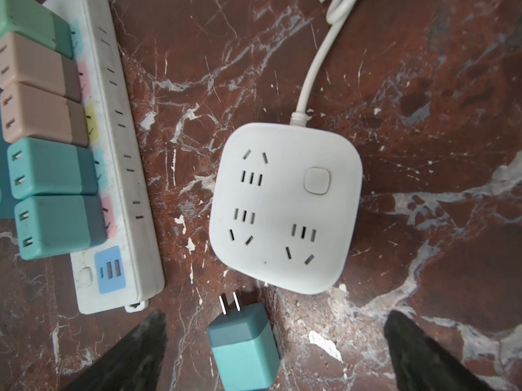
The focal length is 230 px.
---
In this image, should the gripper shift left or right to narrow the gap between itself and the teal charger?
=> left
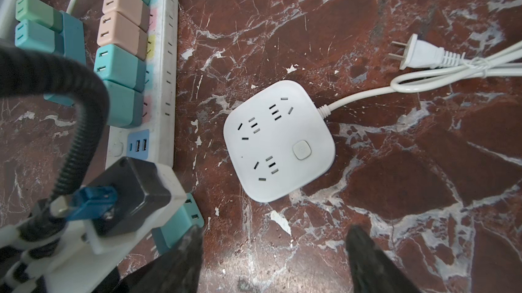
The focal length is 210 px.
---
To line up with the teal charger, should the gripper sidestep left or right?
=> left
